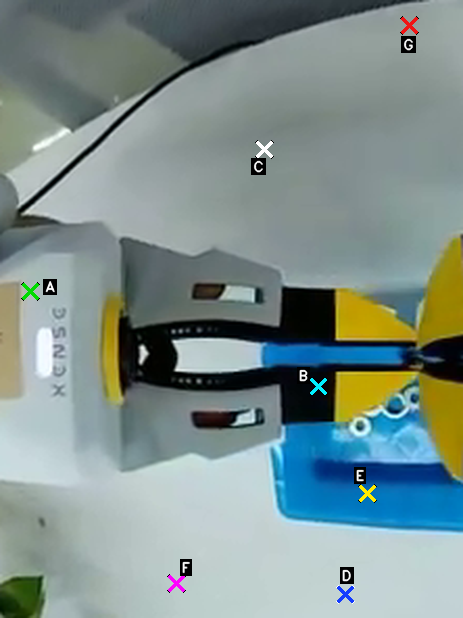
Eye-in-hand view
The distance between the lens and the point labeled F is 402 mm.
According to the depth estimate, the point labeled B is 168 mm from the camera.
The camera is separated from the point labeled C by 323 mm.
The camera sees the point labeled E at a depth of 272 mm.
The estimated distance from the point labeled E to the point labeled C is 261 mm.
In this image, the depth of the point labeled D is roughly 303 mm.
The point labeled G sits 254 mm from the camera.
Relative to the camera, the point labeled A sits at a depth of 87 mm.
